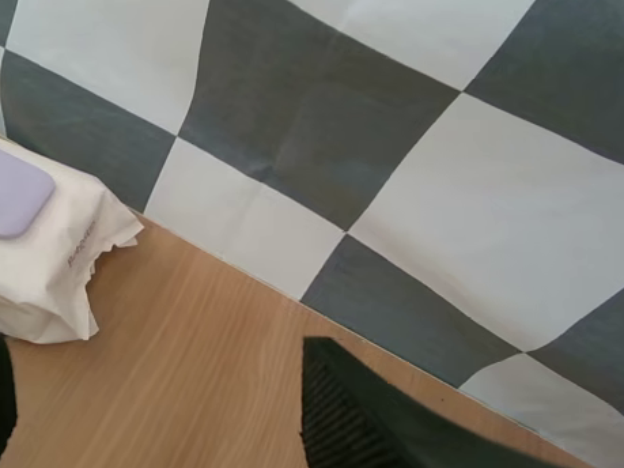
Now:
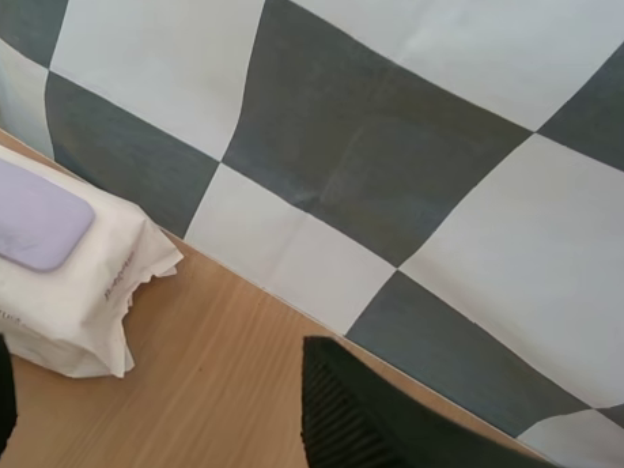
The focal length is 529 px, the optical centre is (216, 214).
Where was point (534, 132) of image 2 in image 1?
[462, 91]
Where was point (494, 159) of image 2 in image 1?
[428, 120]
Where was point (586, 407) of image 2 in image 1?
[517, 351]
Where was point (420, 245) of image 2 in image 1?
[366, 208]
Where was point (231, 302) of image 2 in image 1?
[191, 272]
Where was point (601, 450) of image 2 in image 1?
[531, 392]
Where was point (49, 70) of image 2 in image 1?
[5, 48]
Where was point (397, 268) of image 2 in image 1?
[346, 232]
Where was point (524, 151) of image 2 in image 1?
[453, 111]
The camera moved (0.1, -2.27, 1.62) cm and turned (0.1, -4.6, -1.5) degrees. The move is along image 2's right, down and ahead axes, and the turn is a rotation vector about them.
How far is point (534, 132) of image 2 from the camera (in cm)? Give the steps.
In image 1: (462, 91)
Lens distortion: small
With the camera's turn undone = (462, 91) rotated by (-0.1, 4.6, 1.5) degrees = (519, 94)
Shift in y = 94 - 132 = -38 px
Pixels from centre = 94 - 214 = -120 px
Depth = (focal length * move down - pixels from centre * move ahead) / shift = (529 * (-2.27) - (-120) * 1.62) / (-38) = (-1200.83 - (-194.4)) / (-38) = -1006.43 / (-38) = 26.5 cm
